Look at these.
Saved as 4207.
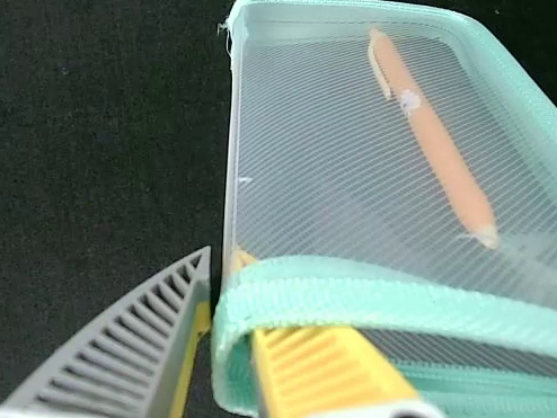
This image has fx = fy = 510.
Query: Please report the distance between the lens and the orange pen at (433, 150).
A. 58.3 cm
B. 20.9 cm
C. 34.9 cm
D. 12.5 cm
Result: B. 20.9 cm
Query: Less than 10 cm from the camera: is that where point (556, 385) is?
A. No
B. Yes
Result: A. No
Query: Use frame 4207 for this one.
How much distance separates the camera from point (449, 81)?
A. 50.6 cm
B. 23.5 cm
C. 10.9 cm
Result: B. 23.5 cm
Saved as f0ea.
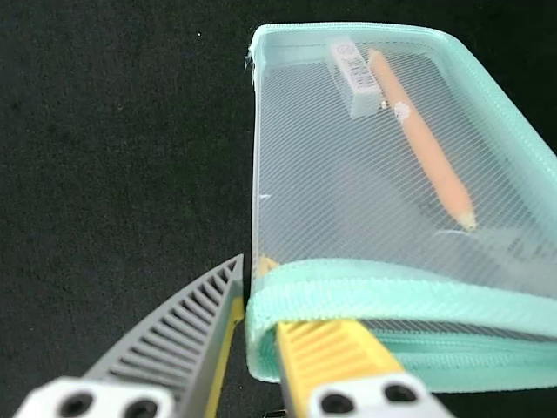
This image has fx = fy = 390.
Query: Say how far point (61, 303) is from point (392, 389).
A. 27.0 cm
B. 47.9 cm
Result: A. 27.0 cm
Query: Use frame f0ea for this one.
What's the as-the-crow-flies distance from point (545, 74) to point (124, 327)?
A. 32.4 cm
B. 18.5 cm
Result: A. 32.4 cm
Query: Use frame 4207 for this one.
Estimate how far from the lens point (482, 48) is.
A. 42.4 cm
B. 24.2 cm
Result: B. 24.2 cm
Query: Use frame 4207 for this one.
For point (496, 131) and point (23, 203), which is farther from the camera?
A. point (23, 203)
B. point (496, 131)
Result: A. point (23, 203)
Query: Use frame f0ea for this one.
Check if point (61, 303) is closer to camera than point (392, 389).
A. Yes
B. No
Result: B. No
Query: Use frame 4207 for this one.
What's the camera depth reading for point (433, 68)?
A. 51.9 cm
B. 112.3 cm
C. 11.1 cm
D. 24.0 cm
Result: D. 24.0 cm
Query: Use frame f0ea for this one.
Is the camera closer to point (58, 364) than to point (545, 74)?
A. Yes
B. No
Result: B. No
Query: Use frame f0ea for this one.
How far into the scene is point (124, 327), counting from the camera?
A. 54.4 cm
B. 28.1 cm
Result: B. 28.1 cm
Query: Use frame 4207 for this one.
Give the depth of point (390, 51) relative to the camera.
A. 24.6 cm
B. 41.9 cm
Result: A. 24.6 cm
